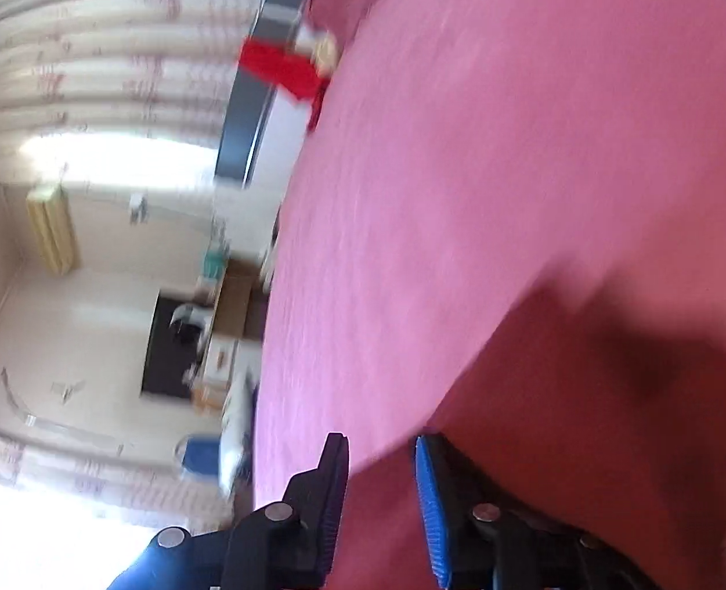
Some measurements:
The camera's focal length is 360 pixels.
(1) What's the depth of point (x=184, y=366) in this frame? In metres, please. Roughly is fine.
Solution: 2.2 m
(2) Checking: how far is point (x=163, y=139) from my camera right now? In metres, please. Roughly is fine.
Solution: 1.7 m
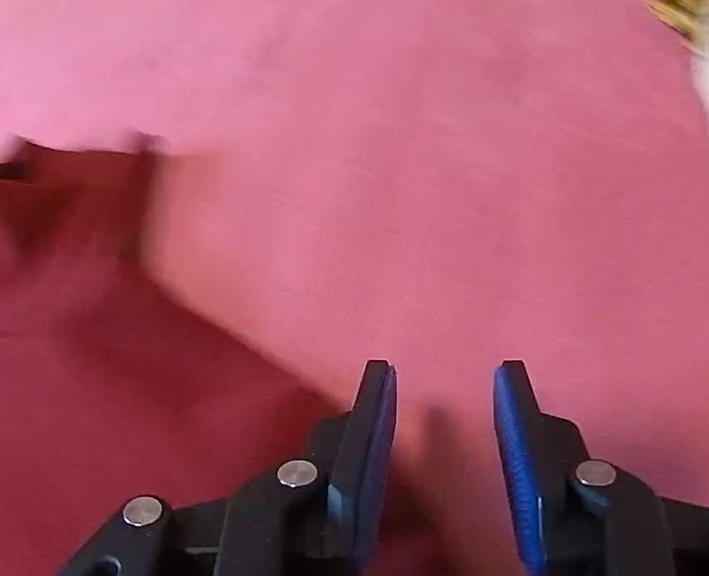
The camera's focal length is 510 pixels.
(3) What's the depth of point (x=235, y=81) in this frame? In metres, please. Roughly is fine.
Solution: 0.3 m
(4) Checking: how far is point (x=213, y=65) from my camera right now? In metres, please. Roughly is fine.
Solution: 0.3 m
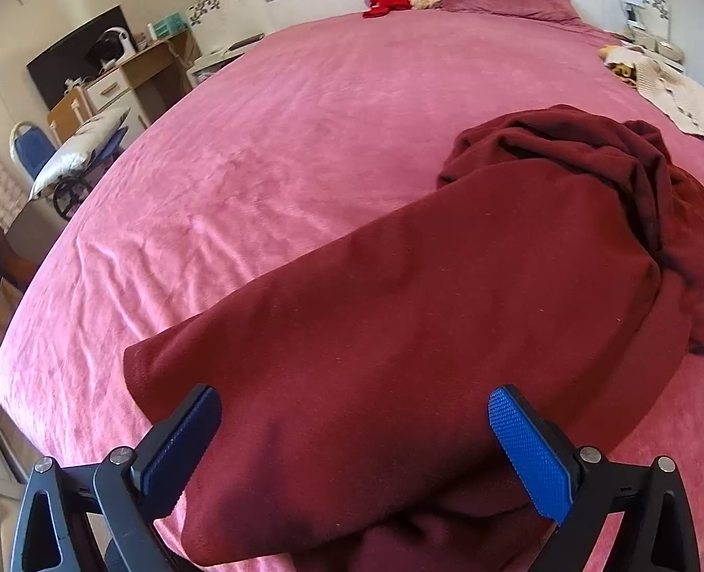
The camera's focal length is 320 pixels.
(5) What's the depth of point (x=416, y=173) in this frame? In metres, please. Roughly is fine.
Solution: 0.3 m
